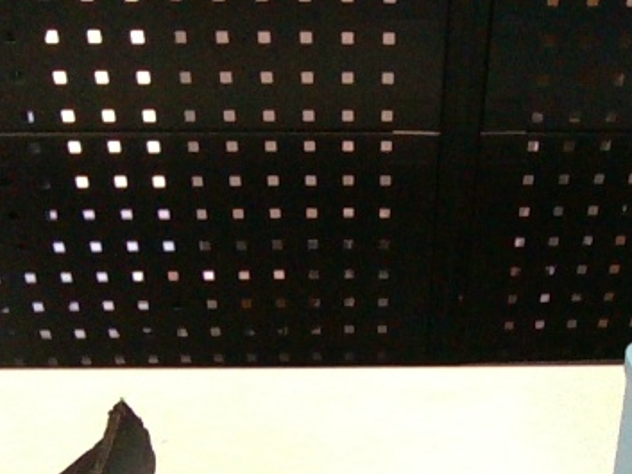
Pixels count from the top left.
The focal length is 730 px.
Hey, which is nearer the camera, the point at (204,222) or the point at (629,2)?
the point at (629,2)
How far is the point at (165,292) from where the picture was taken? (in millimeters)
802 mm
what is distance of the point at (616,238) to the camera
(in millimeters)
764 mm
